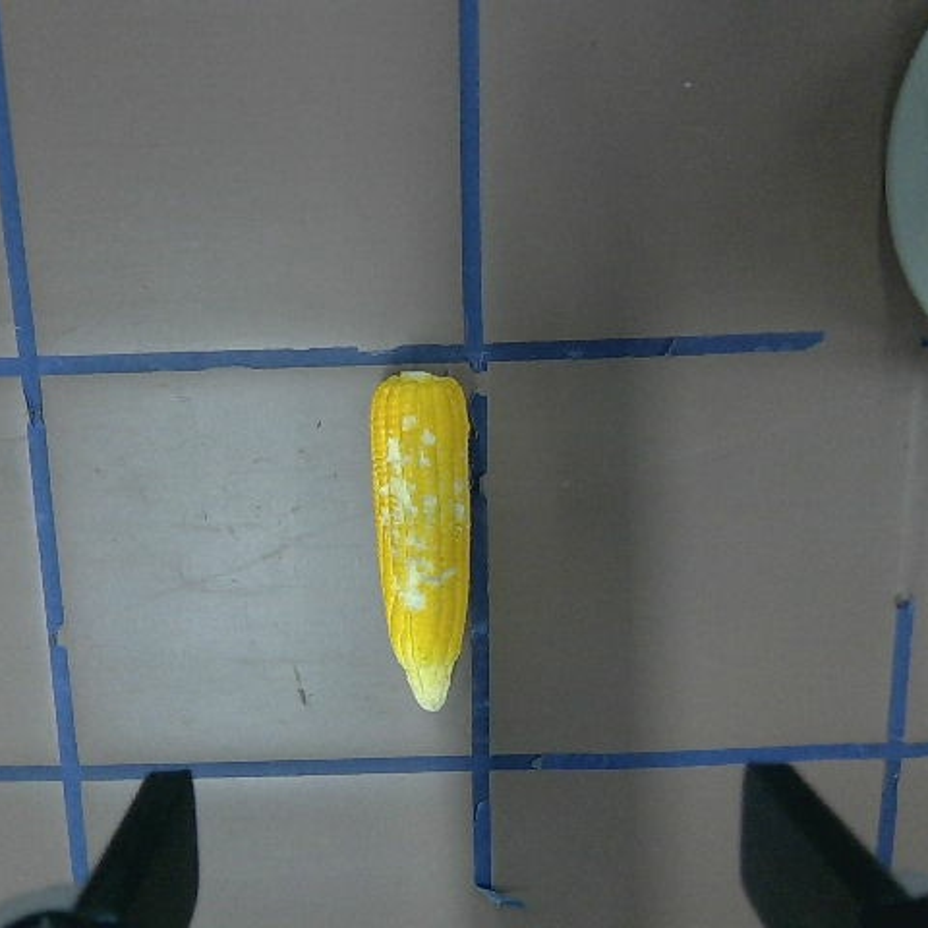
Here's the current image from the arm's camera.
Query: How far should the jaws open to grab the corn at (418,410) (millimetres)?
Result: 46 millimetres
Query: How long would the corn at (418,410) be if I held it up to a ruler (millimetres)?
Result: 168 millimetres
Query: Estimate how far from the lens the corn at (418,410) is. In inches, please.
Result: 17.0 inches
